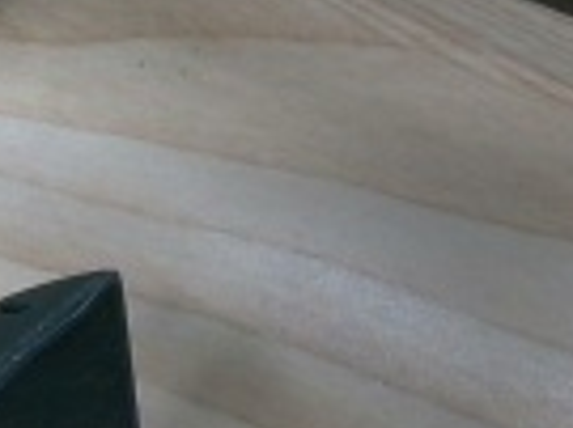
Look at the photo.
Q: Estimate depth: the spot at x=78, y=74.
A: Depth: 16.3 centimeters.
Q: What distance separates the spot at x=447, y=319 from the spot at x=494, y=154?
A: They're about 2.9 centimeters apart.
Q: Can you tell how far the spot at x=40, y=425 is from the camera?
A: 8.0 centimeters from the camera.
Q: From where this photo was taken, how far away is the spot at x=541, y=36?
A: Close to 15.2 centimeters.
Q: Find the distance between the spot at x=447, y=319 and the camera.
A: About 12.9 centimeters.
